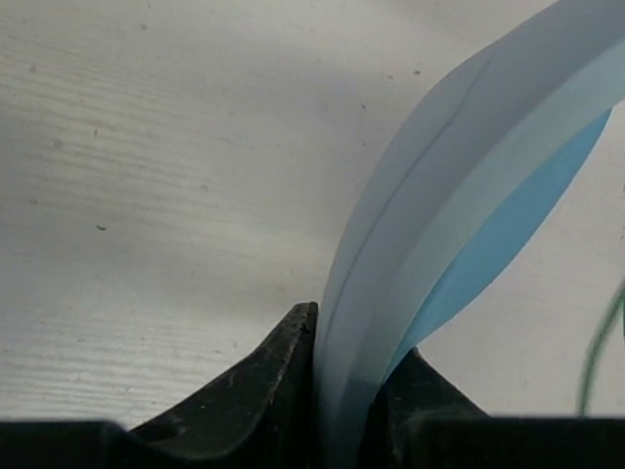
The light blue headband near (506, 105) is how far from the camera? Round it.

3 in

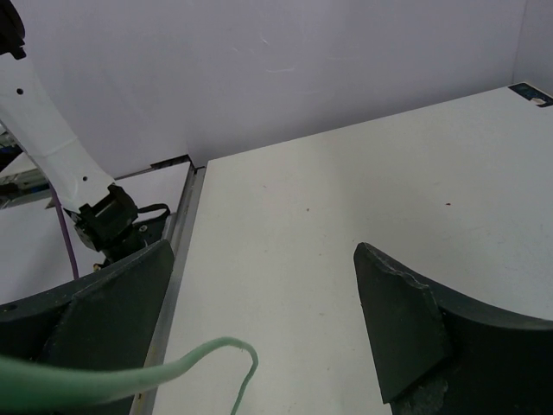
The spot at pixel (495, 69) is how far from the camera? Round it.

28 in

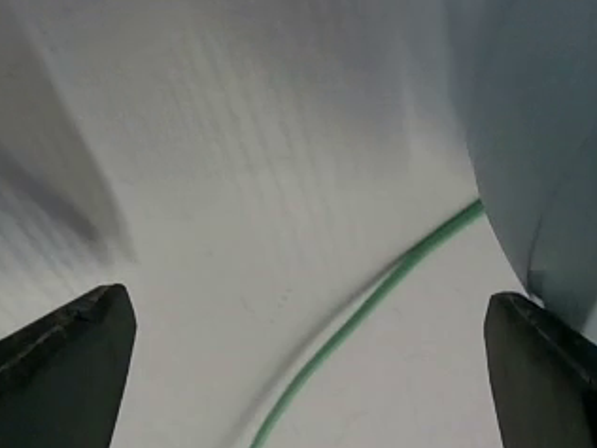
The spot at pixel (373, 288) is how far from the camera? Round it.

8 in

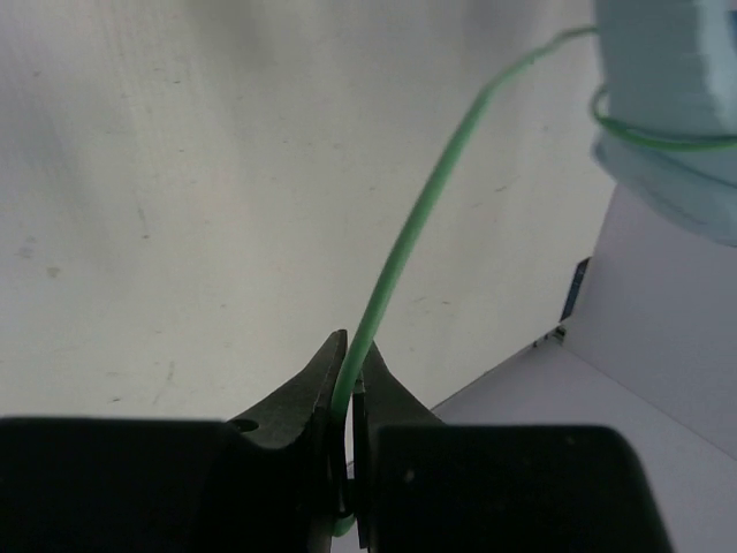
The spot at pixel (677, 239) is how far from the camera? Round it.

21 in

